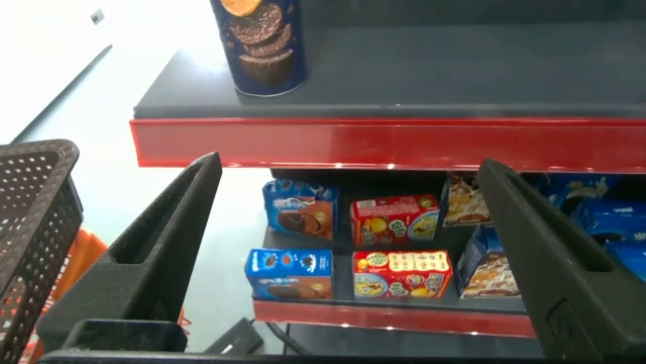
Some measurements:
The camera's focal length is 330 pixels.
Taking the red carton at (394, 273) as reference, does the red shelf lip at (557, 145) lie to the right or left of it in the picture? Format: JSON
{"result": "right"}
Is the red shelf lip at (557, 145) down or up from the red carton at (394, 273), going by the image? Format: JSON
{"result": "up"}
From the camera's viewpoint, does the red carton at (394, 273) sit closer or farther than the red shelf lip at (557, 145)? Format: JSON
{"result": "farther"}
